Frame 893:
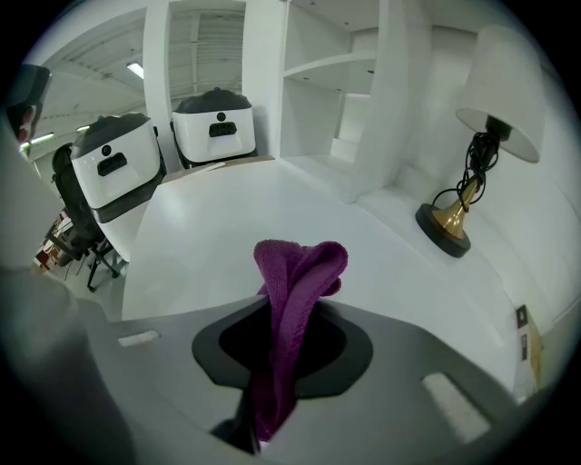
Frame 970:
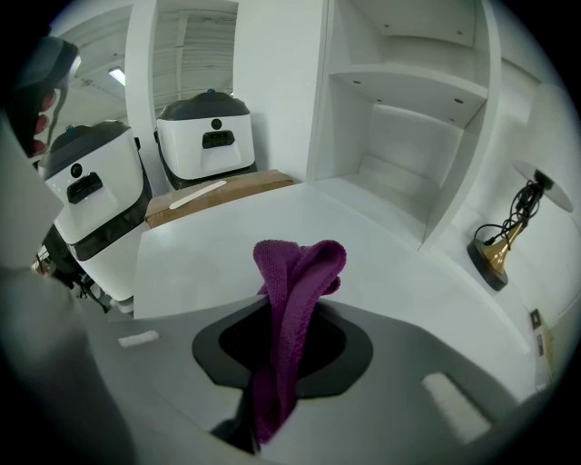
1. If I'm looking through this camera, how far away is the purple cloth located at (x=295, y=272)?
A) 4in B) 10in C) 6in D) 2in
A)
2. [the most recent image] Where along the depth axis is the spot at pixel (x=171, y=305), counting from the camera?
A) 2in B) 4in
B)
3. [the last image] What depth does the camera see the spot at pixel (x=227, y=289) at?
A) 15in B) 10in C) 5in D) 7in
C)
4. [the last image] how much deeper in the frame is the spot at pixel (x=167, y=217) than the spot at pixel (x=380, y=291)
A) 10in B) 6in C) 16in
A)
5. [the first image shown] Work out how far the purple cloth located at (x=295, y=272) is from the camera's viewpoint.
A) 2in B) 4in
B)
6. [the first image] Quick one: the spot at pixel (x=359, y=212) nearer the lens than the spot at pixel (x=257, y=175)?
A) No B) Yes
B)
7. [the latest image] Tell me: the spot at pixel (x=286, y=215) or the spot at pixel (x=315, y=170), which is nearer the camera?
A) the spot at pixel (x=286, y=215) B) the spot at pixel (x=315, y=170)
A)
